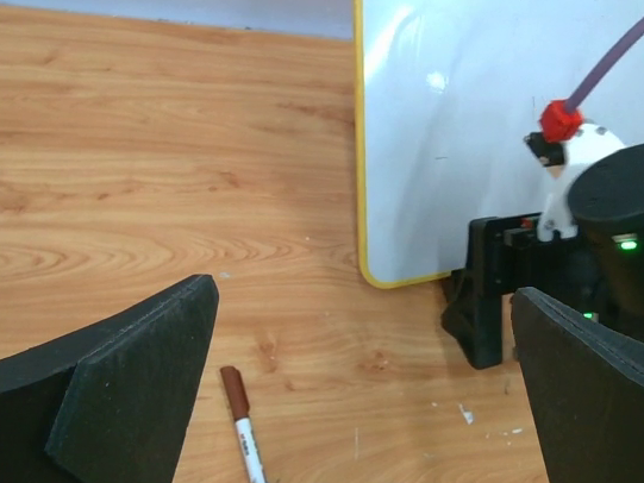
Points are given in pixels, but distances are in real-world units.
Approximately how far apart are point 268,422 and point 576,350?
31.9 centimetres

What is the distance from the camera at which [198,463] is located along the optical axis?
1.200 ft

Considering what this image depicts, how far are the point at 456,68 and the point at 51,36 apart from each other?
46.0 cm

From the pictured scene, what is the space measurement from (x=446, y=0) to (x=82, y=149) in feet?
1.175

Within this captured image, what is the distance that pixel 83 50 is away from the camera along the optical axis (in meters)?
0.578

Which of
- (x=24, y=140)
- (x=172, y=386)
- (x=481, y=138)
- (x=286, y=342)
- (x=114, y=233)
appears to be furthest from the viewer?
(x=24, y=140)

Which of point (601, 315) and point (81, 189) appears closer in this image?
point (601, 315)

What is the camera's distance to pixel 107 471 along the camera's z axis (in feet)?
0.307

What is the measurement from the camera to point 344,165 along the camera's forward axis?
53.6cm

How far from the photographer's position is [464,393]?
0.415 metres

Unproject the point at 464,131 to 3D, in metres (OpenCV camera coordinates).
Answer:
(0.112, -0.086, 0.391)

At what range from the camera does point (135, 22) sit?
61.8 cm

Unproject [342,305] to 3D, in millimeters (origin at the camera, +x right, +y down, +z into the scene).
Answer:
(19, 55, 446)

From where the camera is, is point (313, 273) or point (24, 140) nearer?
point (313, 273)

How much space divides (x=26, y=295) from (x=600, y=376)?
430 millimetres

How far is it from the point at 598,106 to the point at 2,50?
1.944ft

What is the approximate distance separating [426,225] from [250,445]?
0.212m

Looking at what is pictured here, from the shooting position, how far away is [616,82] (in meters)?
0.398

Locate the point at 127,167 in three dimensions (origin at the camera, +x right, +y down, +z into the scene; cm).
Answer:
(-18.2, -7.1, 49.9)

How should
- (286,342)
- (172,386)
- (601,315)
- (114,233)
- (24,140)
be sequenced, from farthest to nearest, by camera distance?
(24,140)
(114,233)
(286,342)
(601,315)
(172,386)

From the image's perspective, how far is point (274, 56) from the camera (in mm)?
618

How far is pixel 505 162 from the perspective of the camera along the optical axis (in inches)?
16.02

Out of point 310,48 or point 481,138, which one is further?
point 310,48
